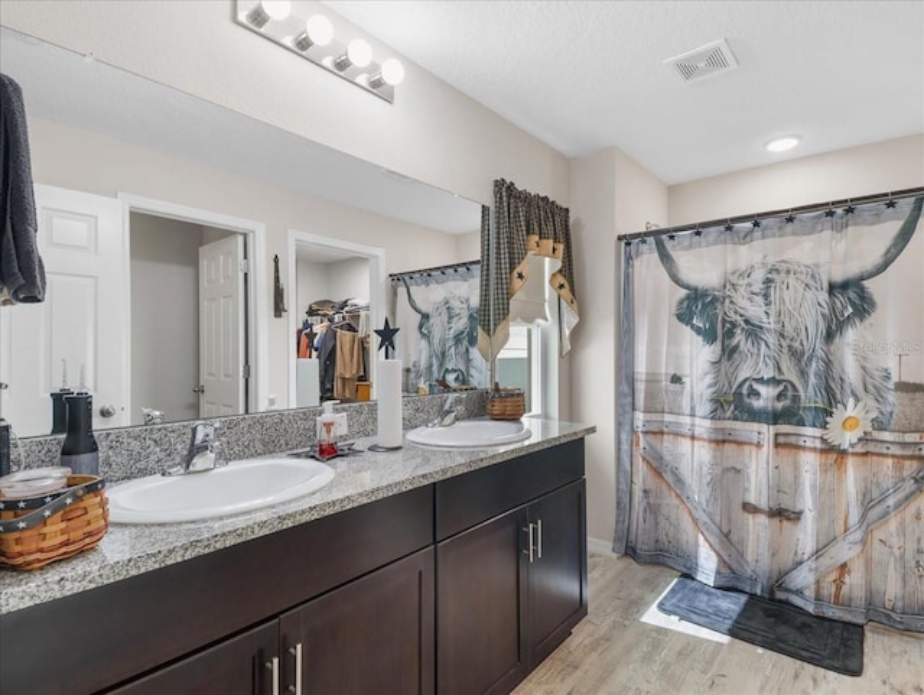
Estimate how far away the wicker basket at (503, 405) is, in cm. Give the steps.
Edge pixels: (486, 405), (525, 405)
Physical size ≈ 17.4 cm
Apparent size = 525 - 486 = 39 px
Focal length ≈ 520 px
Depth = focal length * physical size / apparent size = 520 * 17.4 / 39 = 232.0 cm
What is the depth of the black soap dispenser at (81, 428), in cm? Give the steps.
Edge pixels: (79, 392), (79, 474)
Physical size ≈ 17.8 cm
Apparent size = 474 - 392 = 82 px
Depth = focal length * physical size / apparent size = 520 * 17.8 / 82 = 112.9 cm
